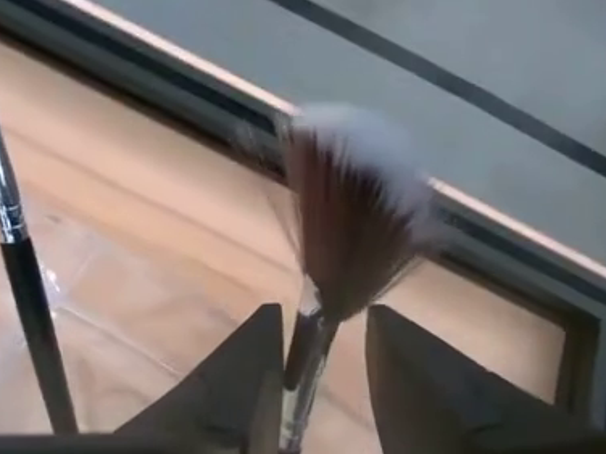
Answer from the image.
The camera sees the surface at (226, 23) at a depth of 5 feet.
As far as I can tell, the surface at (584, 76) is 6 feet from the camera.
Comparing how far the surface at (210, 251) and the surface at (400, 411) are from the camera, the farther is the surface at (210, 251).
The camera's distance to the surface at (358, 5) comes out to 5 feet.
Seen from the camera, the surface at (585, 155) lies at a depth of 5 feet.
